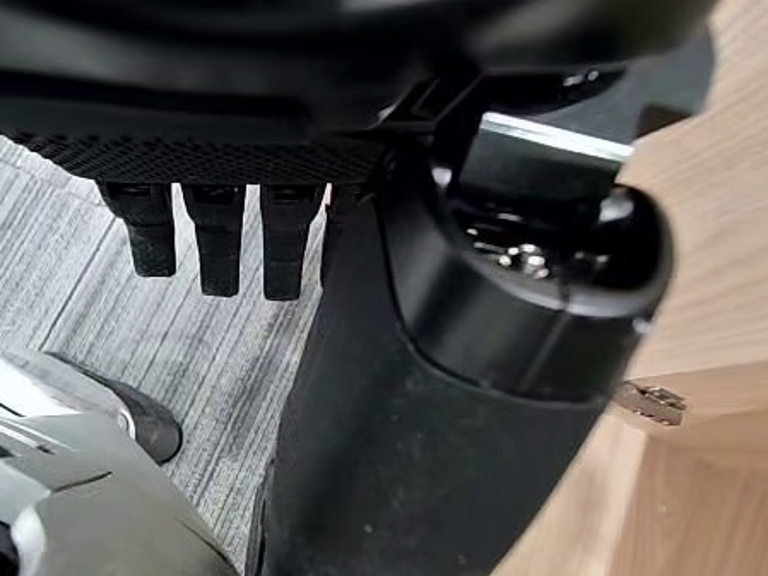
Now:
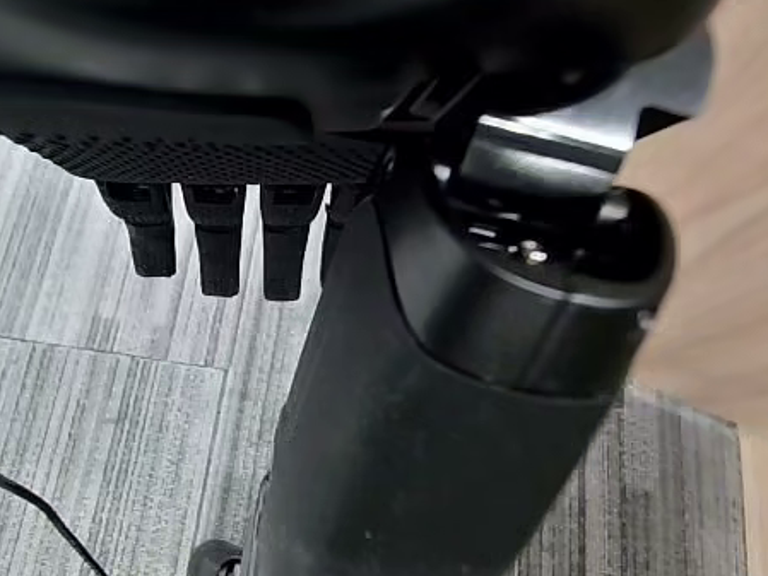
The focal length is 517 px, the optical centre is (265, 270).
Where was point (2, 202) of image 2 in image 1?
out of view
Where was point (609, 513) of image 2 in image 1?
hidden
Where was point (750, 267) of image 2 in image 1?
hidden
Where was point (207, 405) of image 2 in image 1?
[85, 235]
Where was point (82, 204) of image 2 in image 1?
hidden
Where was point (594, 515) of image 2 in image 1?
hidden
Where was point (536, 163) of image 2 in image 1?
moved
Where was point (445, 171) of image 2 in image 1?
on the gripper
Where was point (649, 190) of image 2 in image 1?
hidden
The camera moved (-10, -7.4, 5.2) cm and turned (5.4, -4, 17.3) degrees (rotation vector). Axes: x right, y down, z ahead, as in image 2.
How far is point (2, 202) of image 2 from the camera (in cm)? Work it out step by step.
Match in image 1: out of view, so can't triangulate
Depth by eye ≈ 66.6 cm
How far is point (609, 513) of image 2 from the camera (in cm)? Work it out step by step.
Match in image 1: hidden, so can't triangulate
Depth by eye ≈ 50.5 cm
